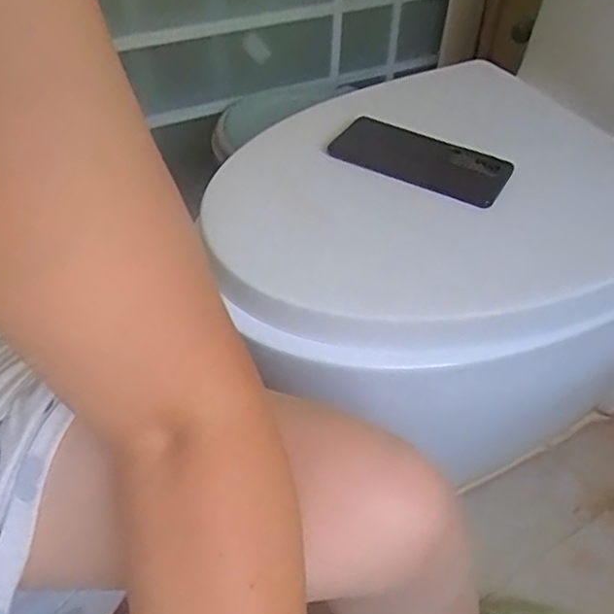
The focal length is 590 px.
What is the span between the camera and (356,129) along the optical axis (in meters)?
0.588

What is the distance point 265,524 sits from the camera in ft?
0.807

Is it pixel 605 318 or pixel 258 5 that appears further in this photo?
pixel 258 5

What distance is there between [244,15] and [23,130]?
82.5 cm

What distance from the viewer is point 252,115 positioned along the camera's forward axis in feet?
2.932

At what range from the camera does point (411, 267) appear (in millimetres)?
687

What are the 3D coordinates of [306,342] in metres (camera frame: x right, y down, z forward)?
(0.000, 0.027, 0.455)

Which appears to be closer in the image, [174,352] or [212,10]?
[174,352]

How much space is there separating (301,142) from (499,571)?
56.2 cm

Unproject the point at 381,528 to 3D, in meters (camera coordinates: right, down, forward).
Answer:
(0.037, 0.110, 0.292)

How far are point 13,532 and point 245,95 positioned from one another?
72.4 centimetres

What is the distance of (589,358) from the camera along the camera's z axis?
0.542 meters

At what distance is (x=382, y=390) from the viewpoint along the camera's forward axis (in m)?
0.469

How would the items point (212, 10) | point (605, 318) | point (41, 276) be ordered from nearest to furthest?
point (41, 276) < point (605, 318) < point (212, 10)

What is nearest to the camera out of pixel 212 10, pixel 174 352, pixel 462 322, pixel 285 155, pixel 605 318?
pixel 174 352

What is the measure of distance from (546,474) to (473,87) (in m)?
0.522

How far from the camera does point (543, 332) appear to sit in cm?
45.9

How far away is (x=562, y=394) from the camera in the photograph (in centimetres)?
58.9

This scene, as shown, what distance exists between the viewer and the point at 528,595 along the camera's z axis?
704 millimetres

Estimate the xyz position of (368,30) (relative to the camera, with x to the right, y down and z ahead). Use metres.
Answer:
(0.109, -0.486, 1.049)

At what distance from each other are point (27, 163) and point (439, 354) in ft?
1.083

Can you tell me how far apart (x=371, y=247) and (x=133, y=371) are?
473 millimetres
